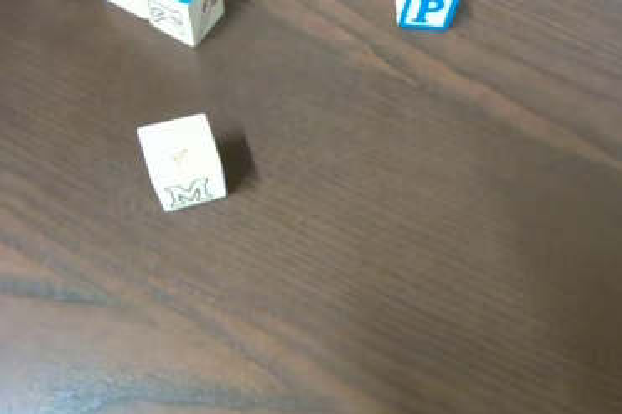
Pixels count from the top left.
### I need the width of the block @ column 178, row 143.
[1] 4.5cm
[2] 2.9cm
2

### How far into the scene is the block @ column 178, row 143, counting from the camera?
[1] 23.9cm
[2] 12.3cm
1

